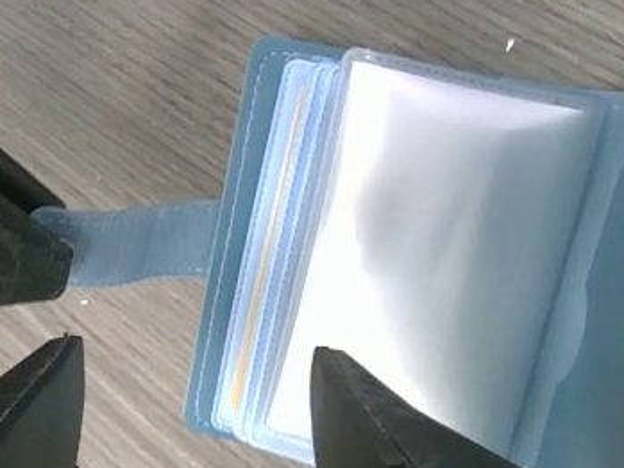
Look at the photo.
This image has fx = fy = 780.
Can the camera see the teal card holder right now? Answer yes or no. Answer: yes
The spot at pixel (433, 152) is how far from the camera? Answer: roughly 17.1 centimetres
